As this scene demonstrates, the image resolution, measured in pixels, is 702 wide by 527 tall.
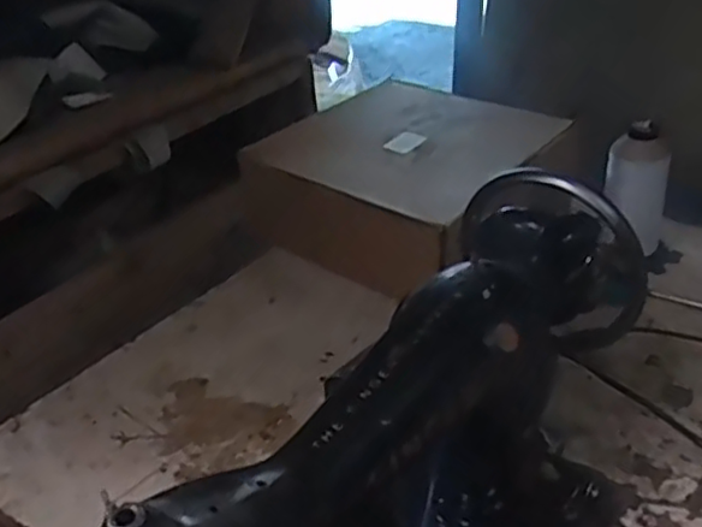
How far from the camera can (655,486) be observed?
522mm

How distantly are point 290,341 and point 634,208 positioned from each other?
361 millimetres

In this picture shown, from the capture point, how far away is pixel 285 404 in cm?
61.3

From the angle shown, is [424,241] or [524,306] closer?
[524,306]

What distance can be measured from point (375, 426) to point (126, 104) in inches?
21.35

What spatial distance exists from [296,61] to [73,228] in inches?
18.81

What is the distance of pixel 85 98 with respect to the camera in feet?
2.445

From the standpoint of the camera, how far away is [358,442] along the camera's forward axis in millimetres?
360

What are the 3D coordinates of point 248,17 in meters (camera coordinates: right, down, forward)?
(-0.116, -0.278, 0.857)

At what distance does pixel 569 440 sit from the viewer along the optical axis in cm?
56.4

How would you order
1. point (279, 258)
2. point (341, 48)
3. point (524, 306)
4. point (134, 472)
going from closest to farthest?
point (524, 306)
point (134, 472)
point (279, 258)
point (341, 48)

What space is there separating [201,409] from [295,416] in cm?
7.7

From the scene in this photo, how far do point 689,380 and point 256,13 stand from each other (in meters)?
0.597

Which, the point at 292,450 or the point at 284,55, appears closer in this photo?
the point at 292,450

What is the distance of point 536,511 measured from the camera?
0.505m

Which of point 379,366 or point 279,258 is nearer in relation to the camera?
point 379,366

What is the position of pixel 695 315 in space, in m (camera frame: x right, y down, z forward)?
(0.308, 0.047, 0.663)

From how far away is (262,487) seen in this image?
1.074 feet

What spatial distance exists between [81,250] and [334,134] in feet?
1.859

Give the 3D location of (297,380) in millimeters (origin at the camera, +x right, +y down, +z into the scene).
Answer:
(-45, 99, 638)

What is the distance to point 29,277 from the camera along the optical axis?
3.810ft

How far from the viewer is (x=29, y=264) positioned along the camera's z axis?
1157 mm

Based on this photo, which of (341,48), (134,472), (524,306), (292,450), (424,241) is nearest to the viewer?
(292,450)
